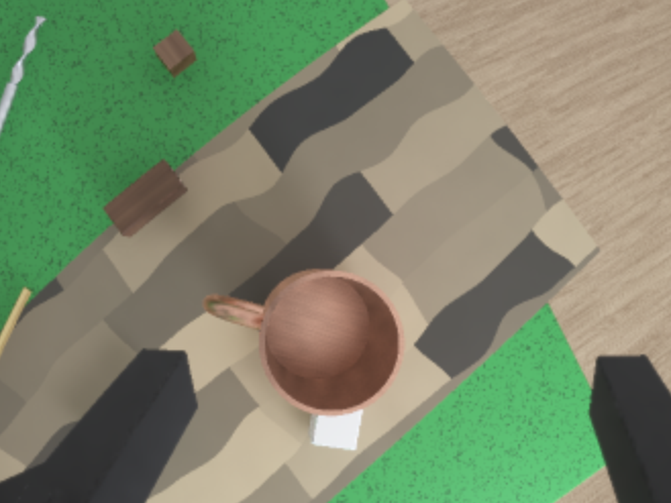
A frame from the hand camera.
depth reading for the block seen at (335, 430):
16.0 inches
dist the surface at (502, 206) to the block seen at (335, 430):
7.9 inches
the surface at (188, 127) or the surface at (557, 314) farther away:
The surface at (557, 314)
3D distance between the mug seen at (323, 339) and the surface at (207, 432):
4.2 inches
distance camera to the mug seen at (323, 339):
17.0 inches
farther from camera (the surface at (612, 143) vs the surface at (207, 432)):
The surface at (612, 143)
